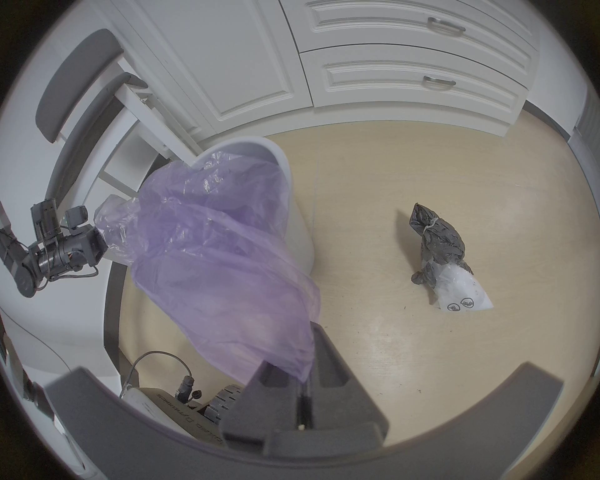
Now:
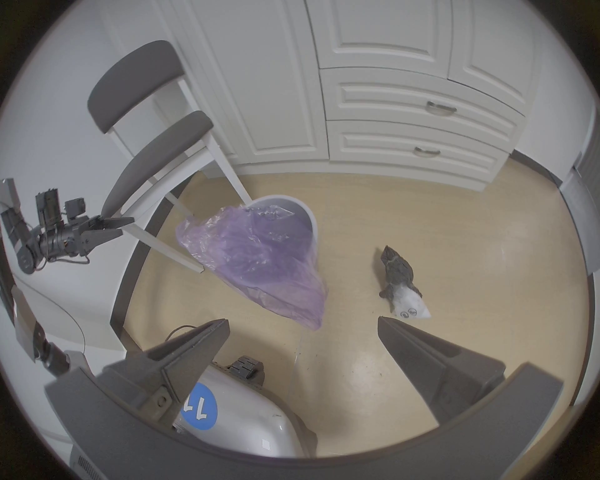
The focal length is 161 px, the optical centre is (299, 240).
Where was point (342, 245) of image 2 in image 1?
[347, 213]
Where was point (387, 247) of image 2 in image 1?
[418, 206]
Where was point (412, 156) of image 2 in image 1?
[421, 89]
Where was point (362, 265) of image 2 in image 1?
[380, 239]
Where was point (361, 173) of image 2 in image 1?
[358, 120]
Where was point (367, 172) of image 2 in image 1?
[366, 117]
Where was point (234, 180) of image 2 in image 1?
[174, 142]
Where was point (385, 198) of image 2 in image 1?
[396, 146]
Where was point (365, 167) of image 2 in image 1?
[362, 111]
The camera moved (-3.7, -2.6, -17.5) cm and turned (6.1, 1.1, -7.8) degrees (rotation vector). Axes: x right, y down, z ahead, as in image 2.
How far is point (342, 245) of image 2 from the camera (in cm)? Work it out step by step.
In image 1: (347, 213)
Lens distortion: small
Without the rotation = (347, 213) rotated by (-6.1, -1.1, 7.8) degrees = (345, 237)
Parallax in y = 237 - 245 = -8 px, too small to triangulate
Depth ≈ 55.3 cm
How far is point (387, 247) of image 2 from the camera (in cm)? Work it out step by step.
In image 1: (418, 206)
Lens distortion: too large to triangulate
Depth ≈ 43.7 cm
